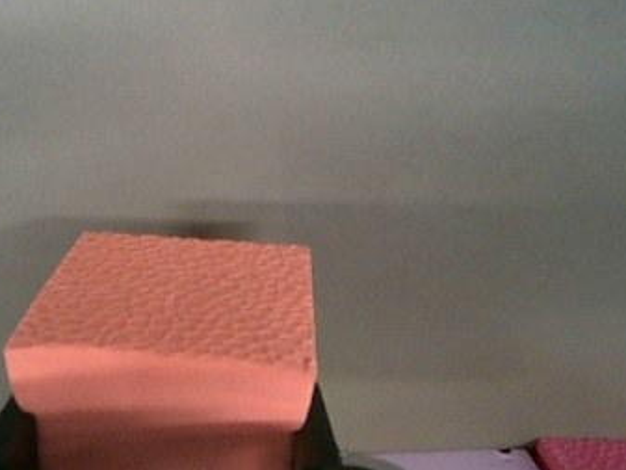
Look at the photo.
Q1. please estimate depth for the point at (288, 103)
[m]
A1. 0.203 meters.

Q2. So how far away from us is the point at (422, 84) in this picture? [m]
A2. 0.206 meters.

Q3. Please compute the straight-line distance between the point at (587, 51) and the point at (149, 309). [m]
A3. 0.143 meters.

Q4. the point at (149, 309) vs the point at (266, 181), which is further away
A4. The point at (266, 181).

